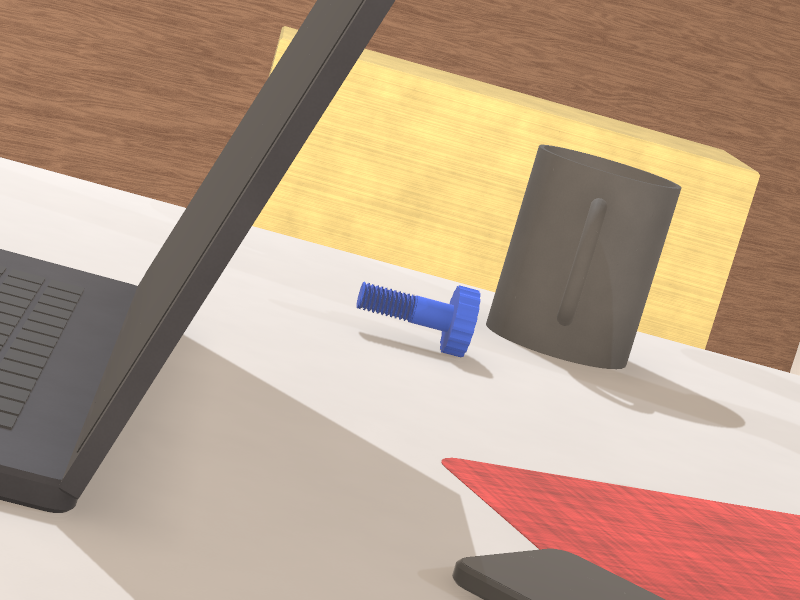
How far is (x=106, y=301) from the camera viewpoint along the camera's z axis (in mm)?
1001

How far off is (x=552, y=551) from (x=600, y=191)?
45.5 cm

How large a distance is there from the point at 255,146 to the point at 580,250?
0.450m

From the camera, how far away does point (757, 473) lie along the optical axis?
1.095 meters

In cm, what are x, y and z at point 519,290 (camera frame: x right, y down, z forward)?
(7.1, -0.6, 125.9)

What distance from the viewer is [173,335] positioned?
70.4 centimetres

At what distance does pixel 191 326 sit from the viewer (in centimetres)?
105.6

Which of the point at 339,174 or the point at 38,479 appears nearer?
the point at 38,479

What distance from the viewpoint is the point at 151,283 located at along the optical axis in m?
0.923

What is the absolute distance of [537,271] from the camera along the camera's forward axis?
1251mm

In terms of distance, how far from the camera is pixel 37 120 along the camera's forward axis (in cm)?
420.2

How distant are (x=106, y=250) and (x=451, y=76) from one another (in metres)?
2.678

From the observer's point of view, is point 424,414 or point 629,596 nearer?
point 629,596

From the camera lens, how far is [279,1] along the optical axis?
441.1 cm

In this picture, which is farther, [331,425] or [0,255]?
[0,255]

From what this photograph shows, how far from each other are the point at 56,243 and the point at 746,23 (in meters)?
4.128

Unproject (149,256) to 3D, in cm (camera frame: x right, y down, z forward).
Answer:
(-14.2, -2.5, 120.2)
